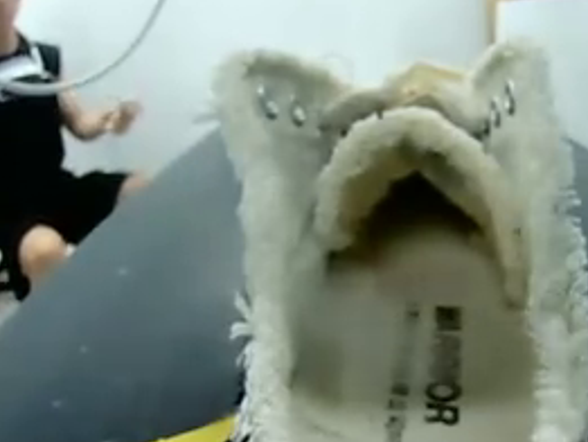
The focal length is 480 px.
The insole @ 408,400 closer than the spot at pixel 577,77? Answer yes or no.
Yes.
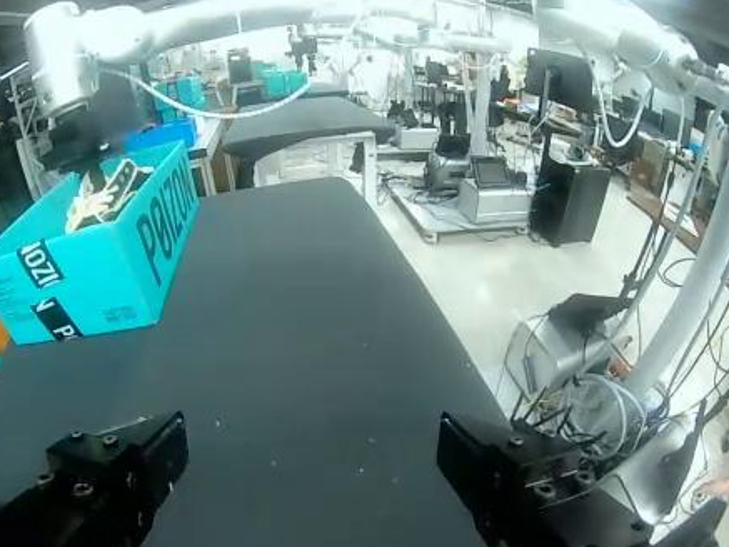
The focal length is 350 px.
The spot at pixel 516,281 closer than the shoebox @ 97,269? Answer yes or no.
No.
